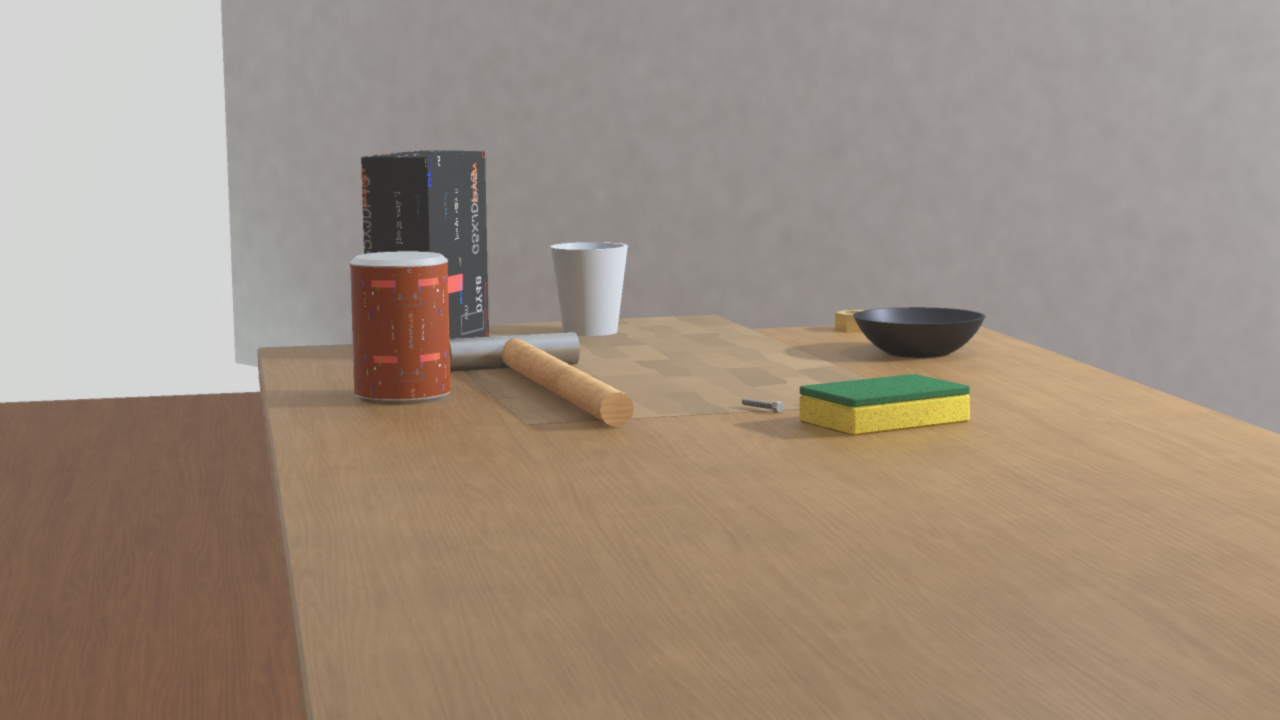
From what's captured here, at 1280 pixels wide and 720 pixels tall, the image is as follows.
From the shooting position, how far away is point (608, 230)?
17.598ft

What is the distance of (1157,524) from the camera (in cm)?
117.0

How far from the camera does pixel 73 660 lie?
3.469 m

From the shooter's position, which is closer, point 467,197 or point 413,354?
point 413,354

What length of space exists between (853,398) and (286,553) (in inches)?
18.22

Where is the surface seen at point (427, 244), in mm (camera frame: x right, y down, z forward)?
(-182, -99, 1793)

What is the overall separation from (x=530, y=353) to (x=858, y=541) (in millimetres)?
588

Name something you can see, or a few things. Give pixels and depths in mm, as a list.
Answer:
- hammer (545, 369): 1620 mm
- cup (589, 286): 1934 mm

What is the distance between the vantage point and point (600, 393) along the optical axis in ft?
4.880

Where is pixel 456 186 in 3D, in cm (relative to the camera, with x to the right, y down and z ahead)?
(-16.0, -15.2, 183.1)

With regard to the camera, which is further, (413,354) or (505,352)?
(505,352)

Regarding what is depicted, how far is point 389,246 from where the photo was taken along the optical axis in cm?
180.9

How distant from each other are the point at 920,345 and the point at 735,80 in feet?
10.736

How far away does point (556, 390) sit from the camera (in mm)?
1588

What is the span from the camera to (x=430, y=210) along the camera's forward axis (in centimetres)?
179.1

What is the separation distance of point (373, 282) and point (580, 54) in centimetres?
386.4

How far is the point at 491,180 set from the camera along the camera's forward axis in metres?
5.684
